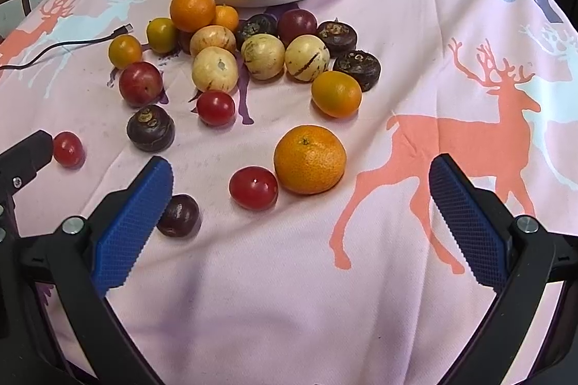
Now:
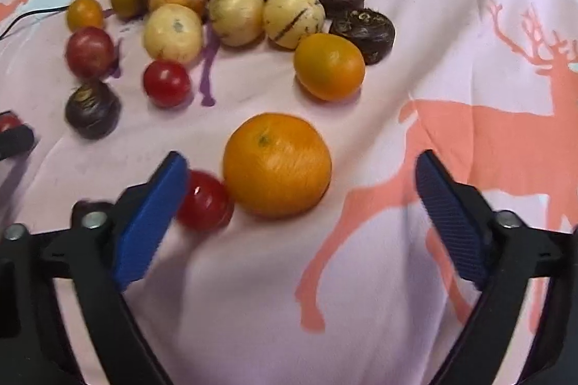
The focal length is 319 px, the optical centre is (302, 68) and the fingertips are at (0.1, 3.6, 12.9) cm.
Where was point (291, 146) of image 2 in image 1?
[323, 145]
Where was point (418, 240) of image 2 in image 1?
[405, 205]
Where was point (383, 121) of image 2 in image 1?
[375, 129]
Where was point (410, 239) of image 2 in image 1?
[399, 205]
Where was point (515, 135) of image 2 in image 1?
[469, 137]
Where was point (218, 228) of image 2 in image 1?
[270, 206]
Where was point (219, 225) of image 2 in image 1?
[271, 204]
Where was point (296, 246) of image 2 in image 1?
[327, 211]
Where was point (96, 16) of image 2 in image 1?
[137, 52]
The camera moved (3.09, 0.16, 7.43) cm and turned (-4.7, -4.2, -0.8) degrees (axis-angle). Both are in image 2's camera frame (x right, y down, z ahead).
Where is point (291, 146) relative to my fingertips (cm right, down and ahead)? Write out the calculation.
In image 1: (323, 145)
Lens distortion: small
Without the rotation = (323, 145) rotated by (4.7, 4.2, 0.8) degrees = (345, 119)
Shift in x = 345 − 291 = 54 px
Pixels from centre = 345 − 302 = 43 px
Depth = (focal length × move right − pixels from centre × move ahead) ÷ shift = (319 × 3.09 − 43 × 7.43) ÷ 54 = (985.71 − 319.49) ÷ 54 = 666.22 ÷ 54 = 12.3 cm
Right of the camera = (x − centre x) × depth ÷ focal length = (291 − 302) × 12.3 ÷ 319 = -0.4 cm
Down from the camera = (y − centre y) × depth ÷ focal length = (146 − 68) × 12.3 ÷ 319 = 3.0 cm
Offset = (right, down, depth) − fingertips = (-0.4, 3.0, 12.3) − (0.1, 3.6, 12.9) = (-0.5, -0.6, -0.6) cm
If I closed now, would that point be between the fingertips? yes
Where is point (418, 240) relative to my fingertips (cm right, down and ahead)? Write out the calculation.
In image 1: (405, 205)
Lens distortion: too large to triangulate
Depth by eye ≈ 11.8 cm
Right of the camera ≈ 5.1 cm
Down from the camera ≈ 7.5 cm
Offset = (right, down, depth) − fingertips = (5.1, 7.5, 11.8) − (0.1, 3.6, 12.9) = (5.0, 3.9, -1.1) cm
If I closed now, would that point be between the fingertips? no
